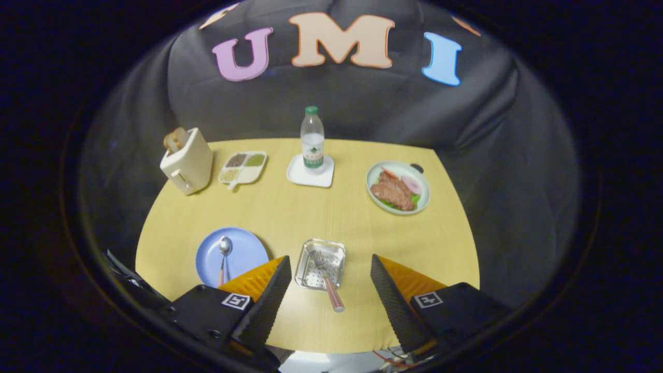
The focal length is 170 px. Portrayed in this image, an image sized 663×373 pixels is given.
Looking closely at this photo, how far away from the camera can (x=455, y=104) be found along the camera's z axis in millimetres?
439

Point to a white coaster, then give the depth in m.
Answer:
(303,178), 0.506 m

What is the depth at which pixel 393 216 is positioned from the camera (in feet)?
1.431

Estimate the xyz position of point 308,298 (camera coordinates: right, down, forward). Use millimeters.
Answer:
(-54, 255, 290)

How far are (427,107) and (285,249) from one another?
0.721 meters

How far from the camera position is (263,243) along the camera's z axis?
373 millimetres

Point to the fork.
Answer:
[324,272]

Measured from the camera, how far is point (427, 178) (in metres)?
0.539

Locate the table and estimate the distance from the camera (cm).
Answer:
(290, 217), 42.6 cm

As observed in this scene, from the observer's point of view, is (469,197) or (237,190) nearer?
(237,190)

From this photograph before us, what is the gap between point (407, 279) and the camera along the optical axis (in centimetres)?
9.6

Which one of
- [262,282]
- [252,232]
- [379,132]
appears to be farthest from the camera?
[379,132]

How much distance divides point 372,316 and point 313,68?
827 millimetres

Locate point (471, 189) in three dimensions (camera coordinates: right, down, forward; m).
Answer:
(0.697, -0.021, 0.654)

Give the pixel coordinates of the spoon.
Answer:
(225, 250)

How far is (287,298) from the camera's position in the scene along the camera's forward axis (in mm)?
286

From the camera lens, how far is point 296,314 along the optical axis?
25.9cm

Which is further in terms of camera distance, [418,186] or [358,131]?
[358,131]

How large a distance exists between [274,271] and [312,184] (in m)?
0.391

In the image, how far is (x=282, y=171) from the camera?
532 millimetres

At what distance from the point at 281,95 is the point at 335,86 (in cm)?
21.1
